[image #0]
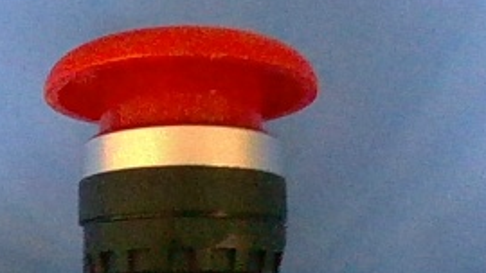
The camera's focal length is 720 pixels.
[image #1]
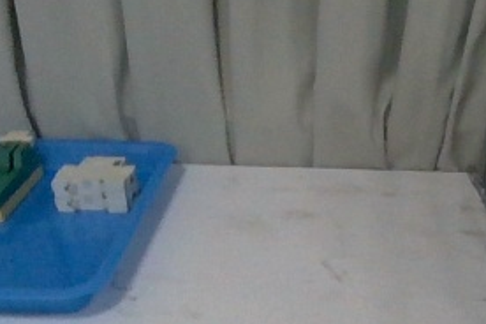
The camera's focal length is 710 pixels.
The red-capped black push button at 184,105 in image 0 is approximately 0.5 inches in width.
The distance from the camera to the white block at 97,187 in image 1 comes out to 27.6 inches.
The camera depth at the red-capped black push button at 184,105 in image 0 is 3.5 inches.
